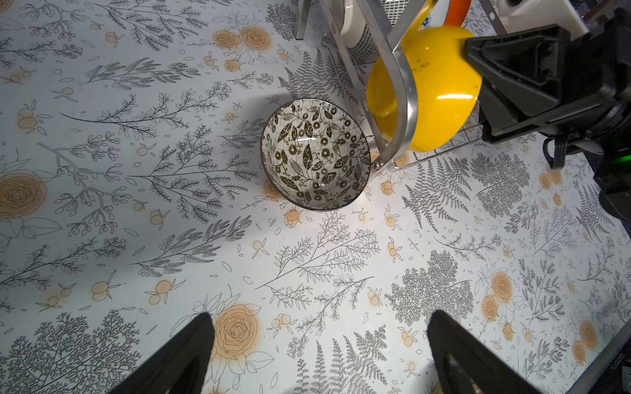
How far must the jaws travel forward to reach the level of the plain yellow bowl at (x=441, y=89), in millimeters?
roughly 130 mm

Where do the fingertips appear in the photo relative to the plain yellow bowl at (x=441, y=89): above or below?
below

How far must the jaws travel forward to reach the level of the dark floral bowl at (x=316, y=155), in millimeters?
roughly 208 mm

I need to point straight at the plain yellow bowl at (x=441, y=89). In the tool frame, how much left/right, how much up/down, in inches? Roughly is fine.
4 in to the right, 3 in up

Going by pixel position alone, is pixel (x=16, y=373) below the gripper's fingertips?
yes

